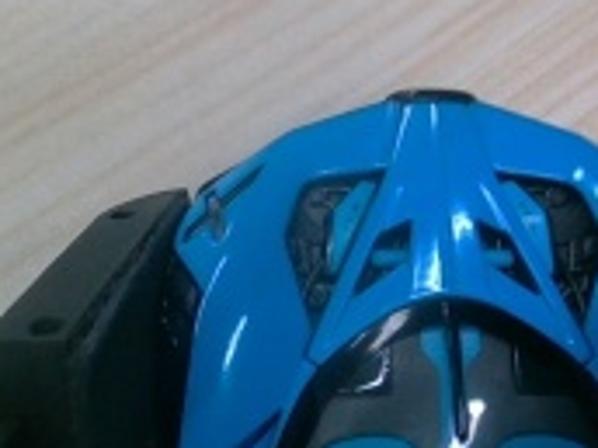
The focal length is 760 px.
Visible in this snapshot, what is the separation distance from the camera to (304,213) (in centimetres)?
8.0

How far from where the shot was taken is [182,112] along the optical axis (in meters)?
0.135

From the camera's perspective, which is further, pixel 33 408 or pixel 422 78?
pixel 422 78

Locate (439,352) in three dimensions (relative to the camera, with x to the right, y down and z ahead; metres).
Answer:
(0.014, 0.012, 0.072)

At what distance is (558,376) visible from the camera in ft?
0.231

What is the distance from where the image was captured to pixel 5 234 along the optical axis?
0.126m

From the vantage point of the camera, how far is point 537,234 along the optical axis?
2.99 inches

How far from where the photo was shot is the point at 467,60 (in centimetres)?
14.0

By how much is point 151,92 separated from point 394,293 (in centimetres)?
7.8

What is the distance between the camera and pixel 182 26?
0.142 m

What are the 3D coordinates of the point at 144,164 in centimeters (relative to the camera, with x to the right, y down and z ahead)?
(-2.6, -1.0, 13.1)

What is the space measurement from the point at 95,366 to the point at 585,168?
5.4cm

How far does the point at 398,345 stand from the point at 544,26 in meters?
0.095

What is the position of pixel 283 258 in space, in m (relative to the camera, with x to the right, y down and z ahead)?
(-0.001, 0.004, 0.078)

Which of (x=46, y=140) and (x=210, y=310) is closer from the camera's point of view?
(x=210, y=310)

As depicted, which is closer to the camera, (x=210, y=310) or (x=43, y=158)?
(x=210, y=310)

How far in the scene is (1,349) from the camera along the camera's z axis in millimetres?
67

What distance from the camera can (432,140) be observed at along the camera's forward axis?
8.1cm

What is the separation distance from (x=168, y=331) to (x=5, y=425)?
0.018 metres

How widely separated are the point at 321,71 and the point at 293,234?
0.066m
